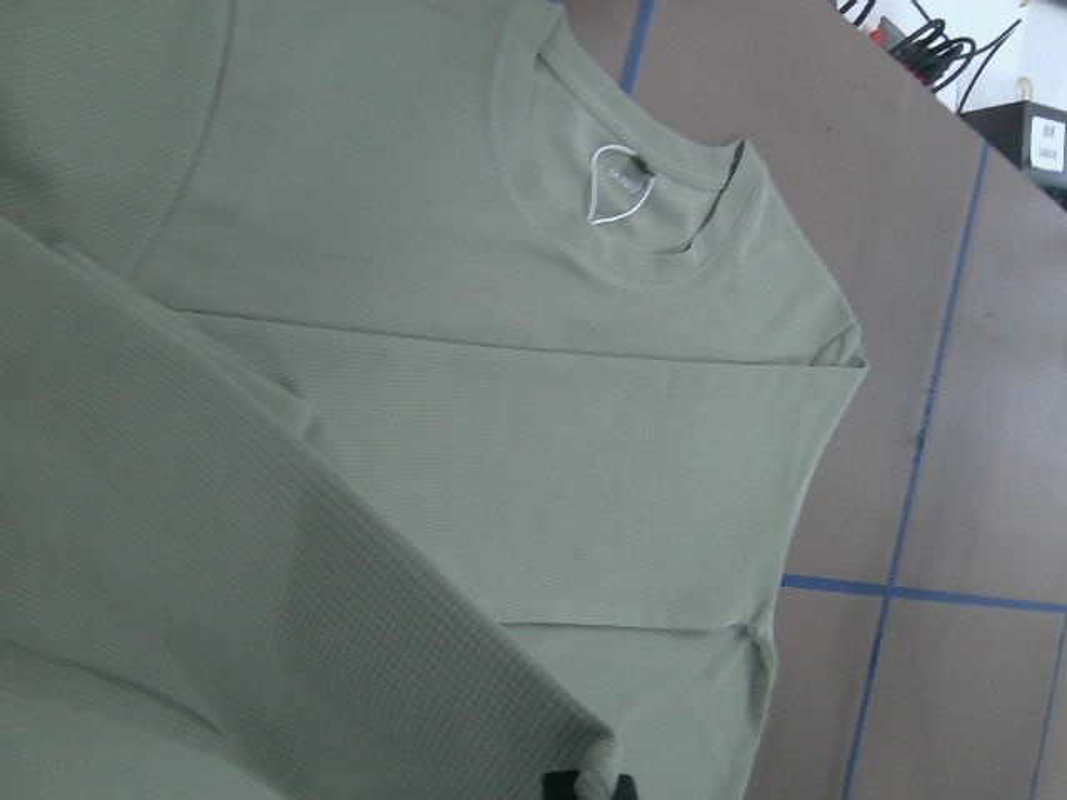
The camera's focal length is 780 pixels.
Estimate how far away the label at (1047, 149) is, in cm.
82.9
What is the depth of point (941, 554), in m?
0.708
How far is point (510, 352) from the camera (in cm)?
41.4
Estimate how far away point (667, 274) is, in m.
0.476
